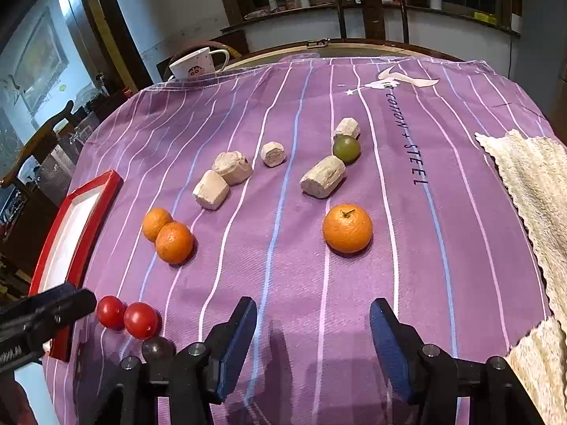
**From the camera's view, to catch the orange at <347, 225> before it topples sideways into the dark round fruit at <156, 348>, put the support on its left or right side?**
left

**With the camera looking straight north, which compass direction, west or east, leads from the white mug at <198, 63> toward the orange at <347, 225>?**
east

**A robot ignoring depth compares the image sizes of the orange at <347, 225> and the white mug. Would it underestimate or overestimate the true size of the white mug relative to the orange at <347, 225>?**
underestimate

